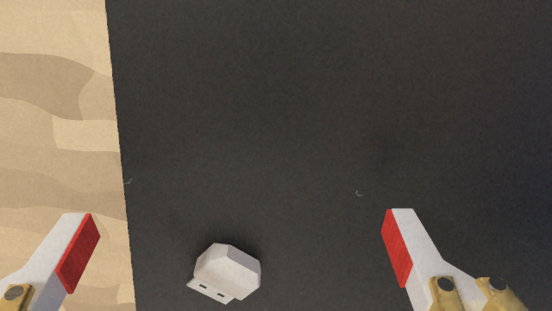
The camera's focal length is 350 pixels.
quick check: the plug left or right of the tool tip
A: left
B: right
A
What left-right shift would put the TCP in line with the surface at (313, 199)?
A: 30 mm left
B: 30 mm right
B
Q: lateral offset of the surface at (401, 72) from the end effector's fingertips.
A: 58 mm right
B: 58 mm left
A
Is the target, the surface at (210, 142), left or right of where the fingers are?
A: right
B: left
B
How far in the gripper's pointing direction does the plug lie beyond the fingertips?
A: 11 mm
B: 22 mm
A
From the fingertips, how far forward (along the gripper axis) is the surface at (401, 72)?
24 mm
